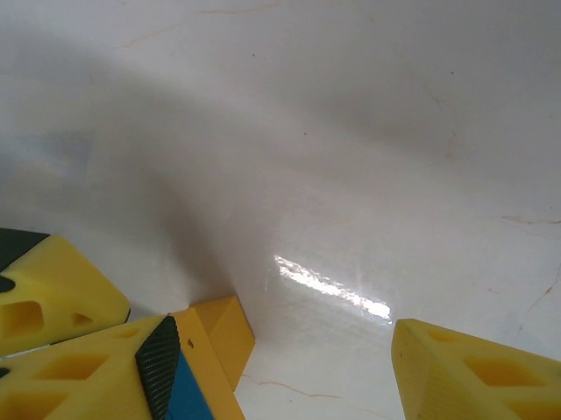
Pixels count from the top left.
- Depth reading at point <550, 273> (centimeters)? Reply in plain English.
- Looks like 16 cm.
- What's the range from the camera to point <319, 269> (centimeters)? Reply in plain English.
- Somewhere near 18 cm.
- How far into the scene is point <201, 19>, counting from the camera (centimeters)? Reply in plain English.
- Roughly 16 cm.
- hey which is further back, point <455, 339> or point <216, 52>
Reply in plain English.
- Point <216, 52> is the more distant one.
- distance camera point <500, 201>
Use centimeters. Reply in plain English.
- Roughly 16 cm from the viewpoint.
- Could you tell me how far apart point <500, 201> and point <201, 19> really are (centimeters)? Reply in plain English.
- Somewhere around 16 cm.
- Estimate how far point <391, 31> lies from point <550, 273> in the physical scene. Use centimeters. Reply in plain English.
- Best guess: 13 cm.
